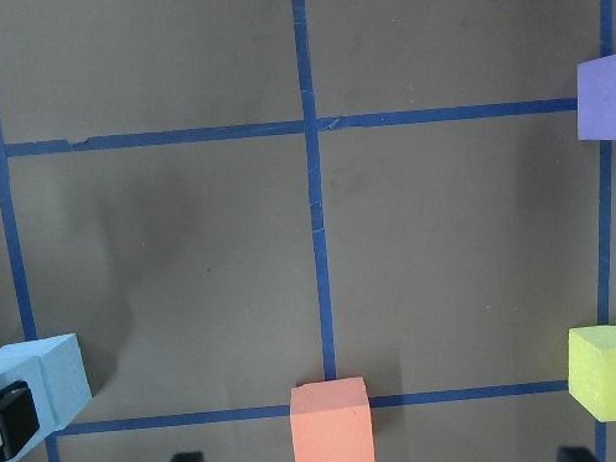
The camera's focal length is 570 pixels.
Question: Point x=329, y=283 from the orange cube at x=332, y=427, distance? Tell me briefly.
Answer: That's roughly 11.6 centimeters.

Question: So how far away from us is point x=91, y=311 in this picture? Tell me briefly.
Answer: It's roughly 48.6 centimeters from the lens.

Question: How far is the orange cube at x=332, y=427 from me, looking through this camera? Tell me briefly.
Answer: 43.3 centimeters.

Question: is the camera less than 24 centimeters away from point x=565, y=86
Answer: no

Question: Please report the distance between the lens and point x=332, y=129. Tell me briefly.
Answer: Its depth is about 45.9 centimeters.

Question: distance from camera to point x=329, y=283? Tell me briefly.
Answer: Point x=329, y=283 sits about 47.8 centimeters away.

